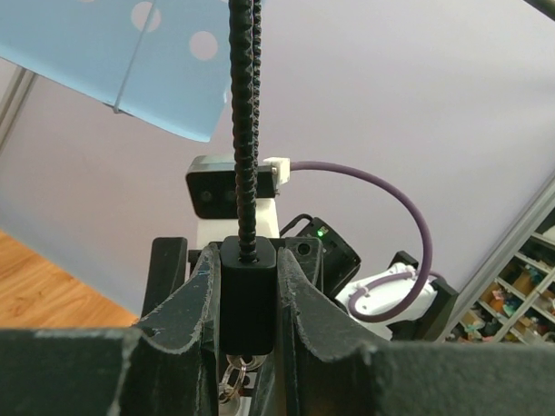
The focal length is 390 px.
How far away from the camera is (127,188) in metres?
0.83

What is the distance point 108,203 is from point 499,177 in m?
0.81

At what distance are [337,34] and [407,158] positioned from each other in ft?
0.91

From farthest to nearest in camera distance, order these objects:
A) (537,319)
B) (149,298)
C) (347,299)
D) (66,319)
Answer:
(537,319), (66,319), (347,299), (149,298)

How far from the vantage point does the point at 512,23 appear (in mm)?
746

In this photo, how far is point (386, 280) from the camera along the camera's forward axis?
1.596 ft

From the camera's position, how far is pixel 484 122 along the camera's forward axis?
2.559 ft

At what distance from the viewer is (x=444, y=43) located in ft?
2.48

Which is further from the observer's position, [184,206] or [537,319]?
[537,319]

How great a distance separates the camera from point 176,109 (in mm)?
262

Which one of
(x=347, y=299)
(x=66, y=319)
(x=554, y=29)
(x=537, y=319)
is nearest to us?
(x=347, y=299)

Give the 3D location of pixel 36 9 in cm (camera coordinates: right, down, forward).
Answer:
(-14.6, -12.0, 22.8)

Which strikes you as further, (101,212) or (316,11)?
(101,212)

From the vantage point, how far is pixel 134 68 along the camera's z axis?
24.8 cm

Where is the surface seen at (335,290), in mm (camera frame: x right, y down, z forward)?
(50, 71, 345)

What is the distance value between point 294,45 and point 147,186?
41.7 centimetres

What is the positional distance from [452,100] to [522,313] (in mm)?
4732

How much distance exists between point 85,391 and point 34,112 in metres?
0.95

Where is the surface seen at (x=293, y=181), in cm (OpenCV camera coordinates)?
(3.2, -5.5, 80.7)

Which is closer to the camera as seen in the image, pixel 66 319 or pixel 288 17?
pixel 66 319

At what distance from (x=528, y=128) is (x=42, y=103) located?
0.99 m

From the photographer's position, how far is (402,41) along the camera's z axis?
2.484ft

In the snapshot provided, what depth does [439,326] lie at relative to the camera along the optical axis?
0.54m
